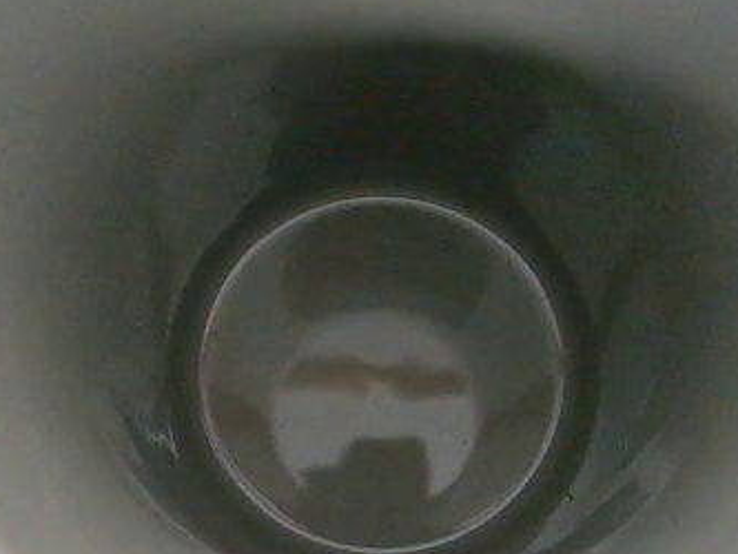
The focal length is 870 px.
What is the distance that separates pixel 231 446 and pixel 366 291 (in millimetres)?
35

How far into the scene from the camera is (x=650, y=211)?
10.7 cm

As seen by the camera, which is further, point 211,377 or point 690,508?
point 211,377

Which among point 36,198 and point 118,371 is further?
point 118,371

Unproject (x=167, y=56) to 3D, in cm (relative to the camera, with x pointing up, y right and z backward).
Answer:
(2.2, -2.0, -8.9)

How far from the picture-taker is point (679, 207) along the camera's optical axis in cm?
10.0

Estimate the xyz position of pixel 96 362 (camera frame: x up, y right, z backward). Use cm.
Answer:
(-1.0, -3.1, -9.7)

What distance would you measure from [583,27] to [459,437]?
74mm

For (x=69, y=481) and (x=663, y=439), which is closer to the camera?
(x=69, y=481)

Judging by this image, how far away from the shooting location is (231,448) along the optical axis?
5.72 inches

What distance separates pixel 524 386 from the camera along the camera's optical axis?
146mm

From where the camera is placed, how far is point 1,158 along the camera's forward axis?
2.80 inches

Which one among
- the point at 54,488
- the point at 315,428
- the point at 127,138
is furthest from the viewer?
the point at 315,428

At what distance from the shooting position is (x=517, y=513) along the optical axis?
0.139m

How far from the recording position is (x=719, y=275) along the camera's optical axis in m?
0.094

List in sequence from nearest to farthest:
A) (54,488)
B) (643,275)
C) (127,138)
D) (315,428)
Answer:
(54,488), (127,138), (643,275), (315,428)

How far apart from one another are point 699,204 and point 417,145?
0.155 ft

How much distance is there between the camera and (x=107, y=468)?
0.083 metres

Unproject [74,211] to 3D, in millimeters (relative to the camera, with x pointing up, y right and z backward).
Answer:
(7, -30, -87)

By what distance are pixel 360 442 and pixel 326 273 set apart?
29 mm

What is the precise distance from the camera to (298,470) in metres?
0.144

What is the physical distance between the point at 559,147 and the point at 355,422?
5.8cm
